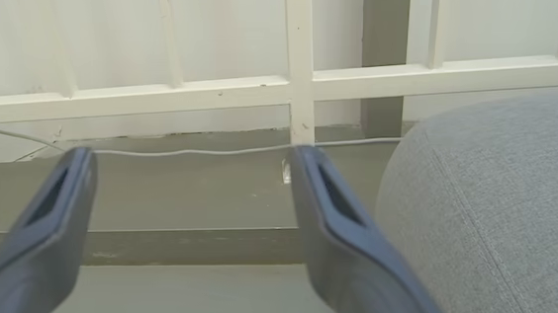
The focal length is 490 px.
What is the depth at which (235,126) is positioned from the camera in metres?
1.092

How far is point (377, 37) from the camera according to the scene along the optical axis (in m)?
0.975

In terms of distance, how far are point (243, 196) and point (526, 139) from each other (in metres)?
0.484

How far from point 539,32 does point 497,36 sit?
0.247ft

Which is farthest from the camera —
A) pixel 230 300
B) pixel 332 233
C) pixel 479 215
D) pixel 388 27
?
pixel 388 27

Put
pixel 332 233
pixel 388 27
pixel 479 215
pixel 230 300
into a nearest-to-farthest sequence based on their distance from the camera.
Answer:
pixel 332 233 < pixel 479 215 < pixel 230 300 < pixel 388 27

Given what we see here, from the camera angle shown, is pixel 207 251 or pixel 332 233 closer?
pixel 332 233

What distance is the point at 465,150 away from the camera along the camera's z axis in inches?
18.42

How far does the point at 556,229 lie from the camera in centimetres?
36.3

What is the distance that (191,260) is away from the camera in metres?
0.801

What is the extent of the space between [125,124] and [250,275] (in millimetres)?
510

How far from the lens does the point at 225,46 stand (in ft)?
3.372

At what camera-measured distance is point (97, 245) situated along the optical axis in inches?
30.67

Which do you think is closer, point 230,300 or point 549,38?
point 230,300

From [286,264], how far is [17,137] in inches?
26.08

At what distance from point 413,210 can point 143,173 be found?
0.589 m

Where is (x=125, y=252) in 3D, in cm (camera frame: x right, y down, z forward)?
(-25.7, 16.3, 79.3)

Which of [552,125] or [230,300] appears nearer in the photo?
[552,125]

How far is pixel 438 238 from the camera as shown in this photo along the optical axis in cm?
42.5

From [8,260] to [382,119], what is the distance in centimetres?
100.3

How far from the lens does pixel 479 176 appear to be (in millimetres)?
434

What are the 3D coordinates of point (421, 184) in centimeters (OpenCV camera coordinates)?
(12.6, 2.4, 47.6)

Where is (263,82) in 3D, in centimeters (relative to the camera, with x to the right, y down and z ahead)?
(-2.6, -12.3, 80.7)
